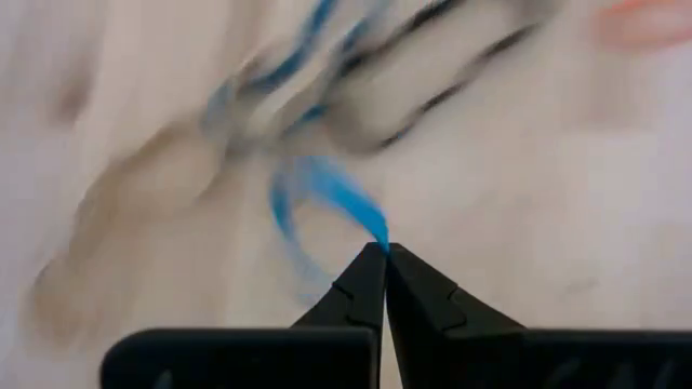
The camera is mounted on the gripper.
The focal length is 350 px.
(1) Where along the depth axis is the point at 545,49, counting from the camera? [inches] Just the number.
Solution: 8.6
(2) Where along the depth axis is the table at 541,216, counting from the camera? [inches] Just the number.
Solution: 8.1
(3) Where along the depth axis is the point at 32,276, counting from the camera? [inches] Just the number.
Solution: 6.9
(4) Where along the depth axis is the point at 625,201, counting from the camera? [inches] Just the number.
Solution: 8.3
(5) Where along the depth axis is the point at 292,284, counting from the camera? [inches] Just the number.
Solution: 7.4
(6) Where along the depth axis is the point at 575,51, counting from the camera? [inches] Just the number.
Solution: 8.7
